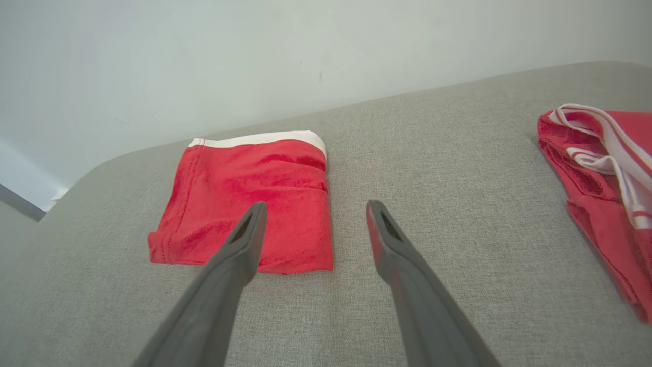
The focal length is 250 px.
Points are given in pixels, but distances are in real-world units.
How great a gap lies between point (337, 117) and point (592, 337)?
0.348m

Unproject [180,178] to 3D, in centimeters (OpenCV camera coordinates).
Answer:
(-15.0, -2.6, 25.6)

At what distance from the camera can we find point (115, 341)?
0.752 ft

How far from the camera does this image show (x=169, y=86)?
1.908ft

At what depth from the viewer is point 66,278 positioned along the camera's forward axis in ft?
0.994

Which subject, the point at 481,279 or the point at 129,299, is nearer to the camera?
the point at 481,279

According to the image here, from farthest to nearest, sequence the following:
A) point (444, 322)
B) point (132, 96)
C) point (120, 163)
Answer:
point (132, 96) → point (120, 163) → point (444, 322)

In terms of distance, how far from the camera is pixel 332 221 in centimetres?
23.8

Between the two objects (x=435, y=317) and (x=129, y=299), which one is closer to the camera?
(x=435, y=317)

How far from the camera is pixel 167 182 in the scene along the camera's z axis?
370 millimetres

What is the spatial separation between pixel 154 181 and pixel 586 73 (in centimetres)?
63.2

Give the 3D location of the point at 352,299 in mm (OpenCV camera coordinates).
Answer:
(20, 74, 192)

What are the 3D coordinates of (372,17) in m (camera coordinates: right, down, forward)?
(0.081, -0.330, 0.439)

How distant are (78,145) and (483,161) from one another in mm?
1076

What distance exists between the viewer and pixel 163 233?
204mm

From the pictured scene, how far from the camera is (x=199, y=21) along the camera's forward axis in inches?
18.74

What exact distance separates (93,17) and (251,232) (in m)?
0.722

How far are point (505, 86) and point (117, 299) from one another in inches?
20.67

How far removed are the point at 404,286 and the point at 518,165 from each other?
22.5 centimetres

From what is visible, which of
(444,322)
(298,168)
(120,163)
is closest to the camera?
(444,322)

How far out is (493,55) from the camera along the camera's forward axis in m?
0.453

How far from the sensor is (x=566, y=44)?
0.420 m

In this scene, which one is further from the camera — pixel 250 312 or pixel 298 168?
pixel 298 168
